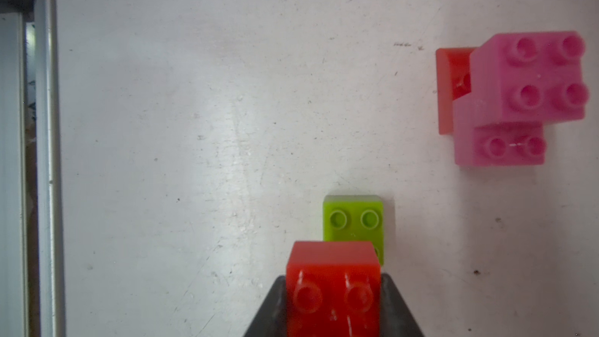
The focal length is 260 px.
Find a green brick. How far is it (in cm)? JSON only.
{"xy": [352, 214], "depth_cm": 13.3}
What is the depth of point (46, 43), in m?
0.157
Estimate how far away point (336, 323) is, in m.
0.085
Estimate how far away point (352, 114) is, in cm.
15.4
